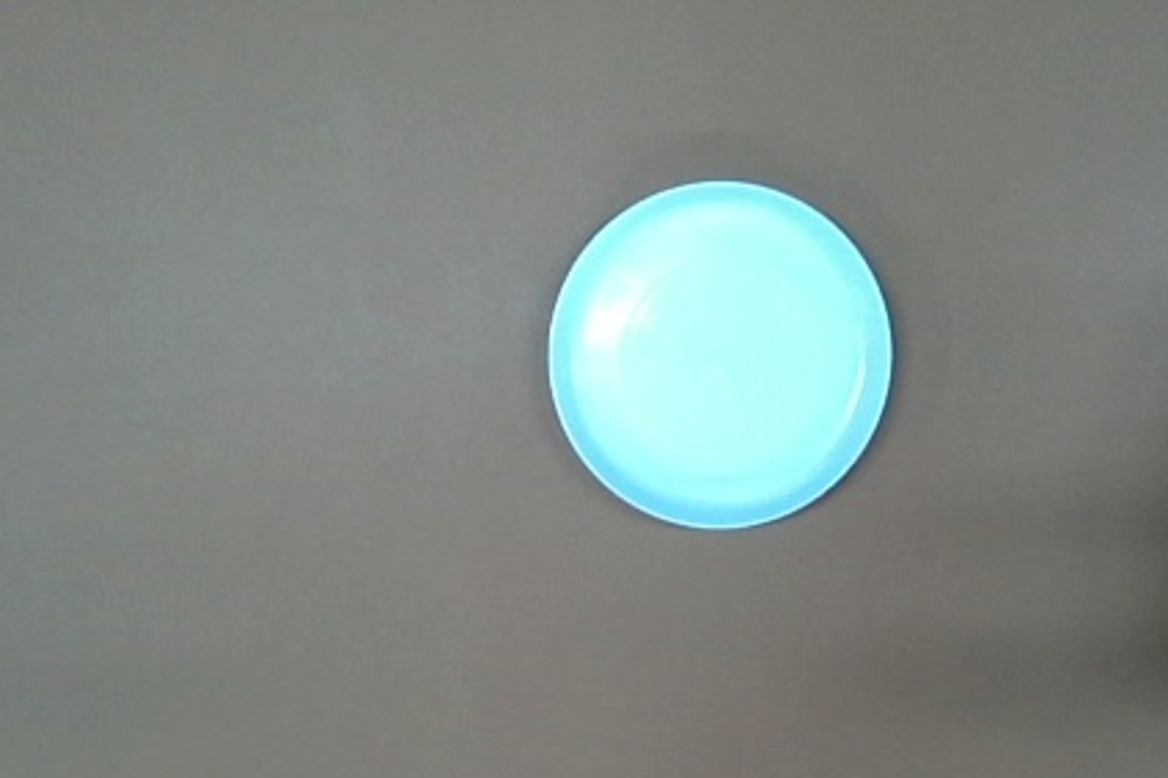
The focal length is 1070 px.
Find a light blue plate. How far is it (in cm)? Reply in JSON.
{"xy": [721, 353], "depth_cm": 58.7}
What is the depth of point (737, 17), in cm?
56.8
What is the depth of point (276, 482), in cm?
61.7
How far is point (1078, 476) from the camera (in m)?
0.59
